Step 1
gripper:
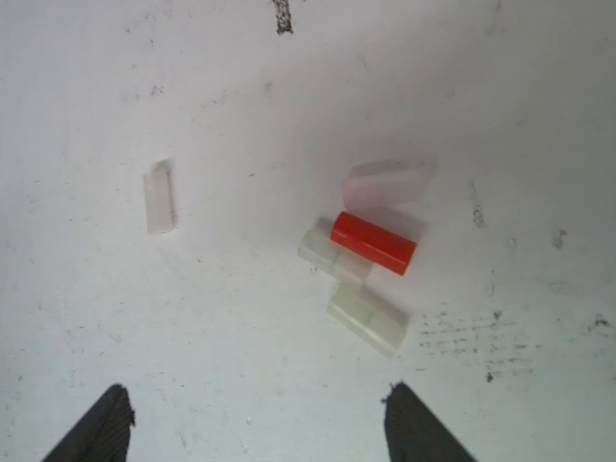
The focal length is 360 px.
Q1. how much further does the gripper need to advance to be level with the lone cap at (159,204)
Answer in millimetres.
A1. 144 mm

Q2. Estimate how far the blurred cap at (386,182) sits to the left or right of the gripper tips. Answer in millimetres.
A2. right 69 mm

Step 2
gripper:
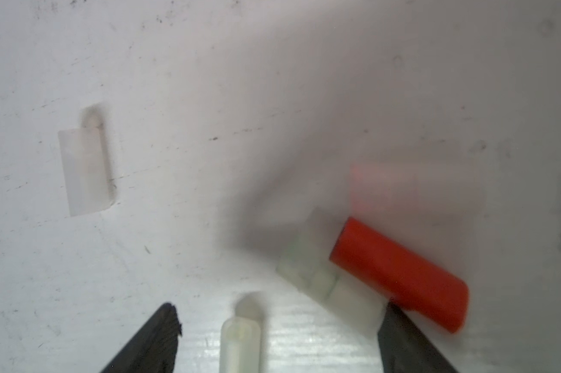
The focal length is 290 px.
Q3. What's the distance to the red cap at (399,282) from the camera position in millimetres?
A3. 86 mm

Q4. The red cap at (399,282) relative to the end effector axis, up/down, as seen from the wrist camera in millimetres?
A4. up 17 mm

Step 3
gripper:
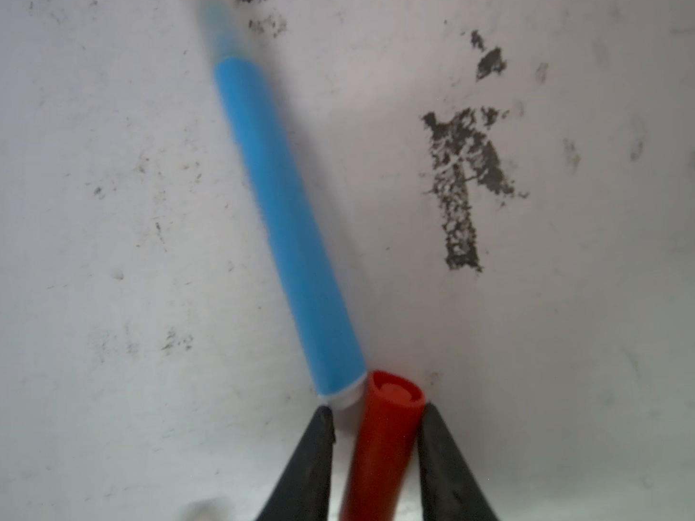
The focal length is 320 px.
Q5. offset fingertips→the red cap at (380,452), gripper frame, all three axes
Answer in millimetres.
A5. right 2 mm, down 0 mm and back 8 mm

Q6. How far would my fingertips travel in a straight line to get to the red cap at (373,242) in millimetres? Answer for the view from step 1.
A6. 101 mm

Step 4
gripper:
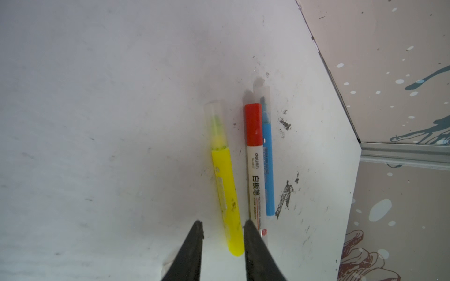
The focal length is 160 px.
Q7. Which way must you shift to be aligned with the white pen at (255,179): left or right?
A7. right

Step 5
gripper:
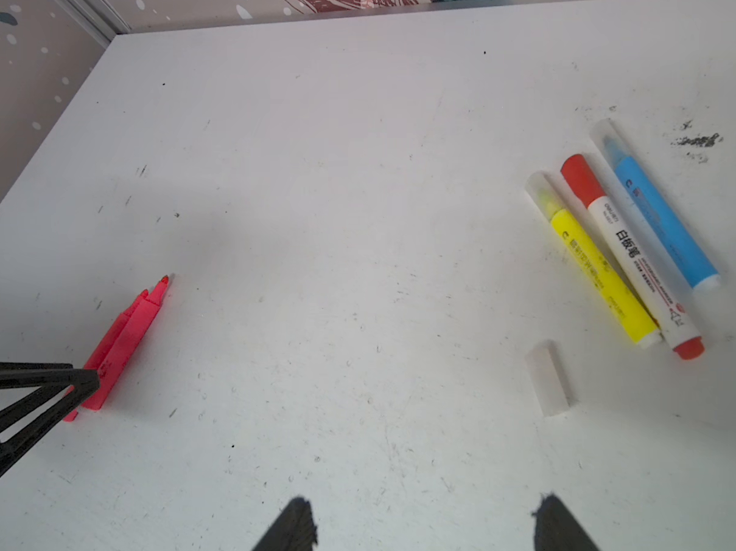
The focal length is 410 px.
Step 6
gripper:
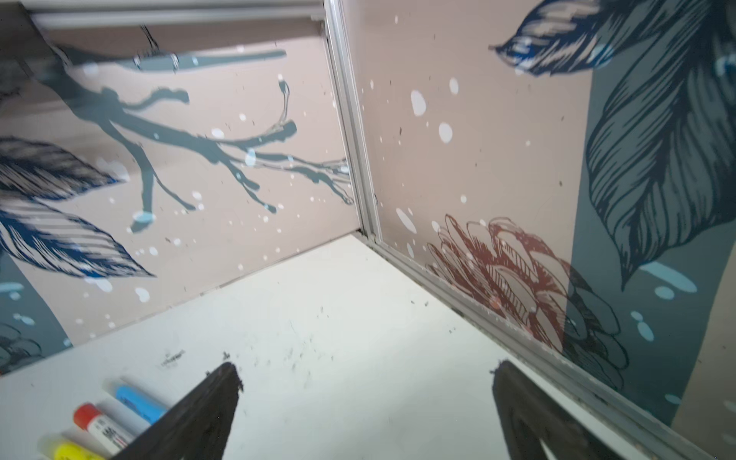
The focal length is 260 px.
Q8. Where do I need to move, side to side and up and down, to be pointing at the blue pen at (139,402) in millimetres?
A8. left 239 mm and down 191 mm

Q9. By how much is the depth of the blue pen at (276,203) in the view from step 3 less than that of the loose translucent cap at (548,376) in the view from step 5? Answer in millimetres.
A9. 150 mm

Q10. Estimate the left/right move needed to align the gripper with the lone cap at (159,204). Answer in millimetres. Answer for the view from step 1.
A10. left 61 mm

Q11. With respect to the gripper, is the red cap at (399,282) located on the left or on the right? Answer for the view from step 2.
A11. right

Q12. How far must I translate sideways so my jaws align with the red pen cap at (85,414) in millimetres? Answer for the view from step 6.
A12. left 292 mm

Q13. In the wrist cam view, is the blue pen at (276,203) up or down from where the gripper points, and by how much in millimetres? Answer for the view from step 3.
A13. up 52 mm

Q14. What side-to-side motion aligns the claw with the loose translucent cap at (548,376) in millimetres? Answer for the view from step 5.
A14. right 77 mm

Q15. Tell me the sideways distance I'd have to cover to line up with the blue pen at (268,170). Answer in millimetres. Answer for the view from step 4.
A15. right 47 mm

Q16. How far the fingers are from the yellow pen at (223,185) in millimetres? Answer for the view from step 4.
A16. 41 mm

